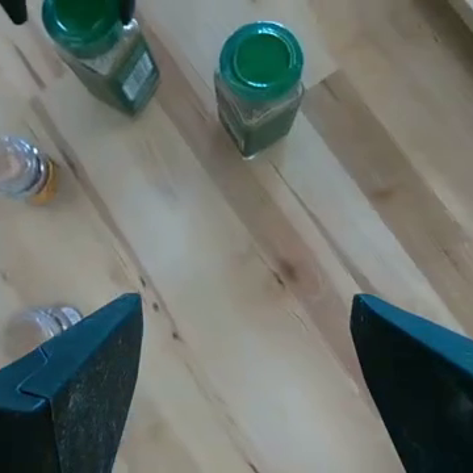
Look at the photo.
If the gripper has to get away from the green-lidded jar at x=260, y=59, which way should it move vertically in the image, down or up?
Down
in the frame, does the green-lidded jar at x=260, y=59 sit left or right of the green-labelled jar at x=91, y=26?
Right
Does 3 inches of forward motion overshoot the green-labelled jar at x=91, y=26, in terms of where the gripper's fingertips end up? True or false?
False
